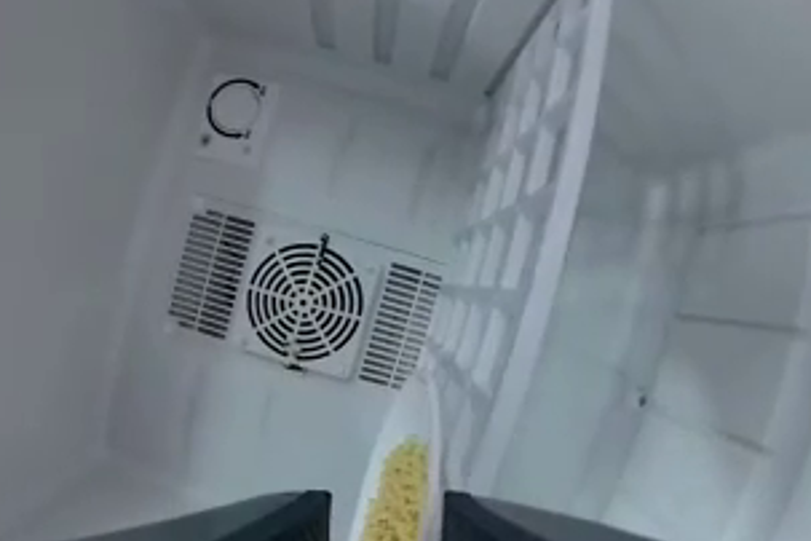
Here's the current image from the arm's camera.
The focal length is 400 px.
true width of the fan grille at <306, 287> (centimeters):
8
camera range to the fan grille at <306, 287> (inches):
11
